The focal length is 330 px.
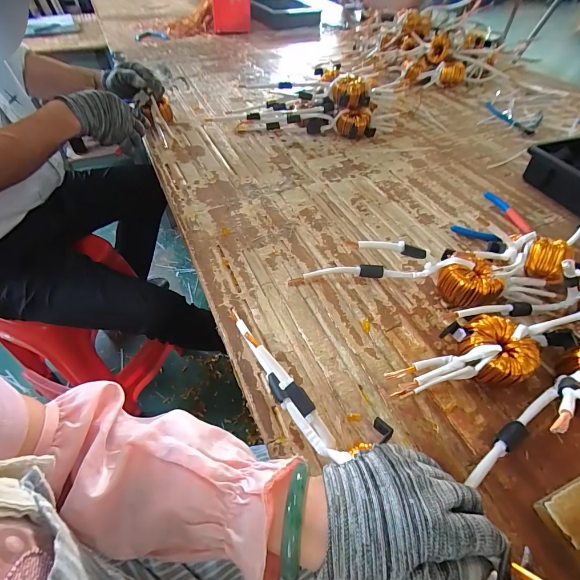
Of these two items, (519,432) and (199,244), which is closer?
(519,432)

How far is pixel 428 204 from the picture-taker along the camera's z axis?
589 mm

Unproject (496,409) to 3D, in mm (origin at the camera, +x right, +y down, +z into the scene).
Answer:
(217, 125, 346)

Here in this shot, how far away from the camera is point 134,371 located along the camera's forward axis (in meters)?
1.015

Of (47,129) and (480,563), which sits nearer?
(480,563)

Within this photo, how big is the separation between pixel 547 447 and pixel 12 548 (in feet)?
1.372

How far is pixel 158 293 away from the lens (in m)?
0.675

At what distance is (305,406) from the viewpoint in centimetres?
29.3

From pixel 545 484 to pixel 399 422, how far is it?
13.2 centimetres

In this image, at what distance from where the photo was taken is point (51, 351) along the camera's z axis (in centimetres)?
76.1

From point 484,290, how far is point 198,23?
158.6 centimetres

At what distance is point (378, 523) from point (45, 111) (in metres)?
0.736

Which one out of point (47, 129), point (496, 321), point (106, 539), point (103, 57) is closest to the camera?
point (106, 539)

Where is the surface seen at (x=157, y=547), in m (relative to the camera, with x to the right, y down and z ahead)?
(-0.103, 0.199, 0.255)

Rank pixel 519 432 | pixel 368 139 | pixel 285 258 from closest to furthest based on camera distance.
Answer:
pixel 519 432 → pixel 285 258 → pixel 368 139

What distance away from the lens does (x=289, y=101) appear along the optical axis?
0.753m

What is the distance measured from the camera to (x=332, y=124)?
739 mm

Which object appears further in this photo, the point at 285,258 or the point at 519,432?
the point at 285,258

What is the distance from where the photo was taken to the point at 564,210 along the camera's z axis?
58.4cm

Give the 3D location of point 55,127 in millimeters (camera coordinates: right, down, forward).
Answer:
(-393, -272, 552)

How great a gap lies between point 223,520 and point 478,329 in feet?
0.987

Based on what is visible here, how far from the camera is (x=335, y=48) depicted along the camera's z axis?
118.1 centimetres

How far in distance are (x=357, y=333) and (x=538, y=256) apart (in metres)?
0.249
